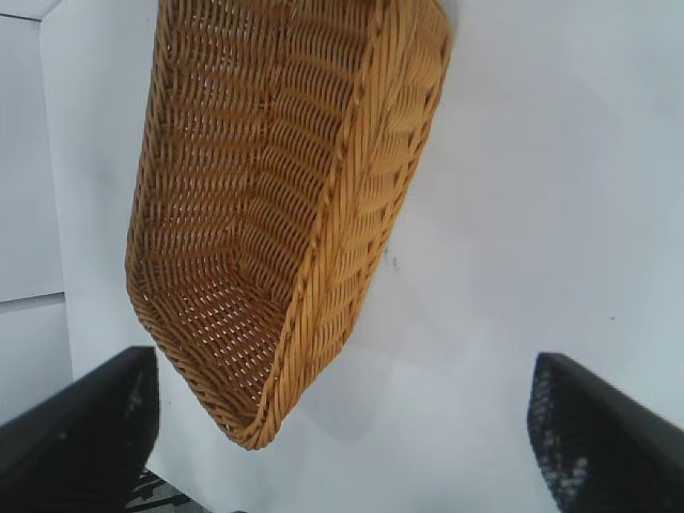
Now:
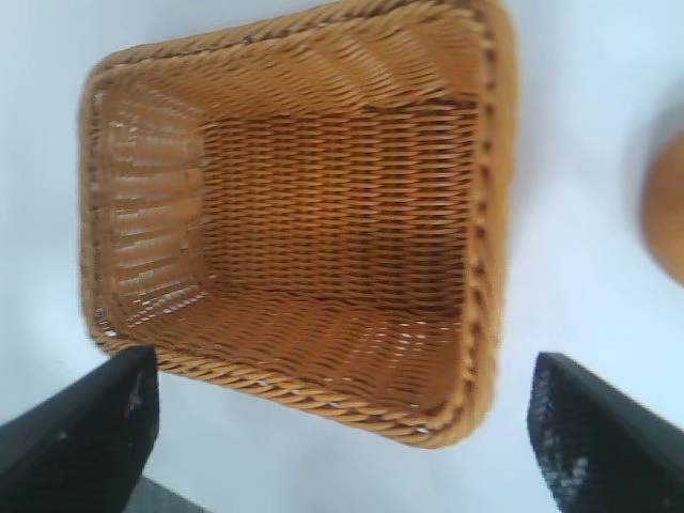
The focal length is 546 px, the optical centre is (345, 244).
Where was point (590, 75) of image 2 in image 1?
out of view
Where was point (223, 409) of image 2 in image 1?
[313, 449]
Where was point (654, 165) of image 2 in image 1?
out of view
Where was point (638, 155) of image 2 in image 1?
out of view
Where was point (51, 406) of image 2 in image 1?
on the gripper
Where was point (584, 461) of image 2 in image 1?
on the gripper
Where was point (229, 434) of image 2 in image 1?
[321, 476]
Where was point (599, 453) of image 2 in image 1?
on the gripper
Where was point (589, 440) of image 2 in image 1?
on the gripper
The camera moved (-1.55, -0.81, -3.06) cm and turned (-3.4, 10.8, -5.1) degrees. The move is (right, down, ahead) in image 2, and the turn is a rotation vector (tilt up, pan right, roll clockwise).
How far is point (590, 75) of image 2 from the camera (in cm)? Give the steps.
Same point in image 1: out of view, so can't triangulate
Depth ≈ 26.2 cm
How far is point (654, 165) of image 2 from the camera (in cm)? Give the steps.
Same point in image 1: out of view, so can't triangulate
Depth ≈ 24.6 cm
